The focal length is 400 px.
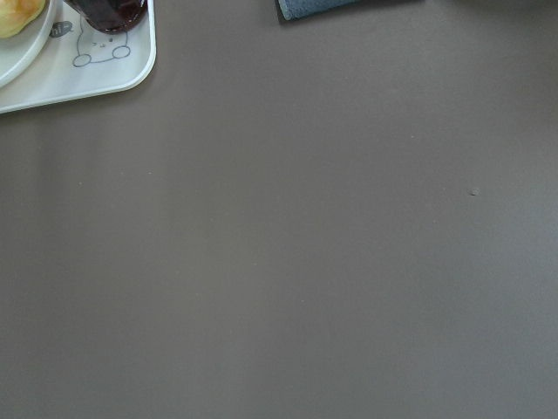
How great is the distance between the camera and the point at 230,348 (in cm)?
32.2

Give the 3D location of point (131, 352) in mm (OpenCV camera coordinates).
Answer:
(-125, 121, 338)

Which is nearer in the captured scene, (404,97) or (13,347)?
(404,97)

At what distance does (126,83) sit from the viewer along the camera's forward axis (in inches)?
14.12

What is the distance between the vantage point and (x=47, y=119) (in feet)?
1.25

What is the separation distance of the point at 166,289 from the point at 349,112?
0.21 m

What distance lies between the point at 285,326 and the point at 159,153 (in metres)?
0.18

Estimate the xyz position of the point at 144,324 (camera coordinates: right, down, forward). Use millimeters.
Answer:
(-114, 97, 339)

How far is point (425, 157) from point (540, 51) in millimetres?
117

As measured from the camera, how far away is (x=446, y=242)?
11.85 inches

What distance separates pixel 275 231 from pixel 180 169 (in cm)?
10.0

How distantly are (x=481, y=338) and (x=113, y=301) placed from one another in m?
0.29

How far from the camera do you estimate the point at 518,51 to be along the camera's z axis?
30.7cm

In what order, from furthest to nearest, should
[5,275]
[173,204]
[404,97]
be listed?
[5,275] → [173,204] → [404,97]

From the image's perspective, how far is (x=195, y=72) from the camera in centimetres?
35.7

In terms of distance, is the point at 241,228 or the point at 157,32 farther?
the point at 157,32

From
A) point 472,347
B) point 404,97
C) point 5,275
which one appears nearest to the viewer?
point 472,347

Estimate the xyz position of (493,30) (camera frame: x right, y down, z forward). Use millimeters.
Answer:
(166, -138, 312)

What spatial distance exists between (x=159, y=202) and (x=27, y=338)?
171 millimetres

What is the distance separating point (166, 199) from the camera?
34.7 cm

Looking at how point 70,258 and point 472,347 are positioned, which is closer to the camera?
point 472,347

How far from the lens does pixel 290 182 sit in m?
0.33

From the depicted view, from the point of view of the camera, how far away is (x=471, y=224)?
0.30 metres
